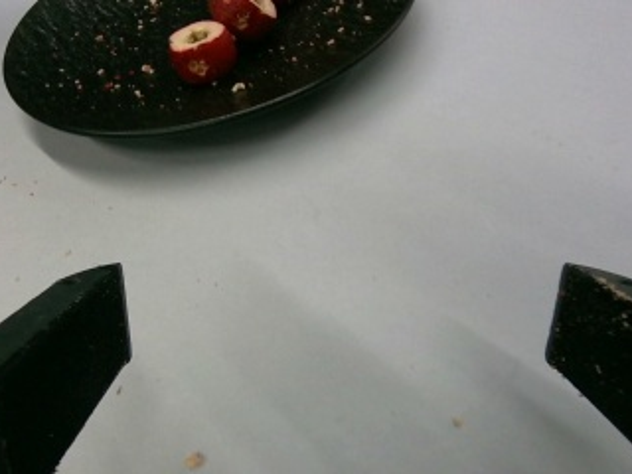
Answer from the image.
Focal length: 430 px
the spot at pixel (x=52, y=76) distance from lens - 19.8 centimeters
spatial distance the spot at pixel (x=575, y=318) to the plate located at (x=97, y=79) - 21.1 centimeters
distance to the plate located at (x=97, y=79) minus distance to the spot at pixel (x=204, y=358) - 7.0 centimeters
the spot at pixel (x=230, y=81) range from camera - 18.4 centimeters
